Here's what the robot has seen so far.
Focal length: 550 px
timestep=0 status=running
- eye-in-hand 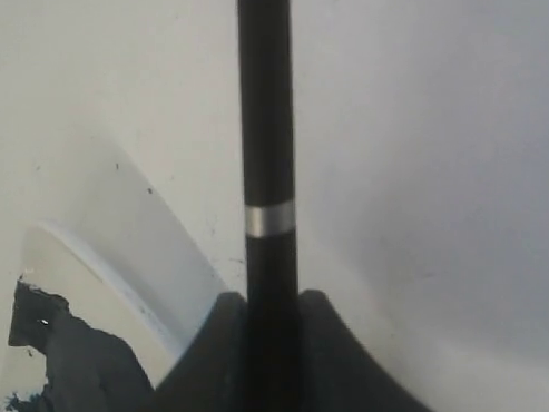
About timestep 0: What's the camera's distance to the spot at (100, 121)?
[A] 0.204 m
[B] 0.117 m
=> [A]
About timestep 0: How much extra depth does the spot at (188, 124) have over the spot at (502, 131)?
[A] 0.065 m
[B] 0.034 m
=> [A]
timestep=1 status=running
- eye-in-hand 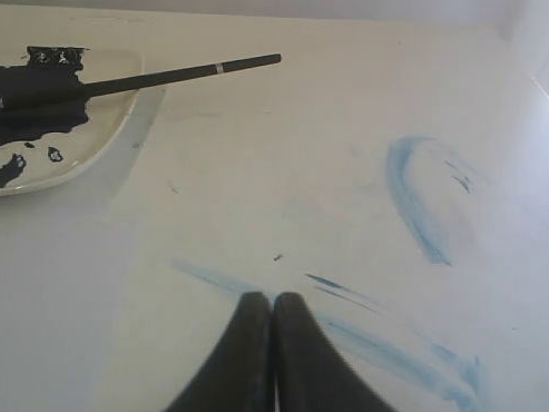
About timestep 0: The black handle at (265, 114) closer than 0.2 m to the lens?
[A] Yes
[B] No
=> [A]
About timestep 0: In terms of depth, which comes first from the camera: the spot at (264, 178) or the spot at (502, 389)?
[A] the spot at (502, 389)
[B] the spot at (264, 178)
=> [B]
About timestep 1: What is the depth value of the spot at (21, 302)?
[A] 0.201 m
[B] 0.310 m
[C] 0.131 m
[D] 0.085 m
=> [B]
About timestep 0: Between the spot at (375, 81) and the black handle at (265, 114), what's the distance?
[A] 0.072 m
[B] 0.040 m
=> [B]
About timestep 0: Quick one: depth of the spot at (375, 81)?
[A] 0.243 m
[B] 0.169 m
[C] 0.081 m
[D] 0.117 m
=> [D]
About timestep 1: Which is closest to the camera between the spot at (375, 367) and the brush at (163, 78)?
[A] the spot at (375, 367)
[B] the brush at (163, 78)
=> [A]
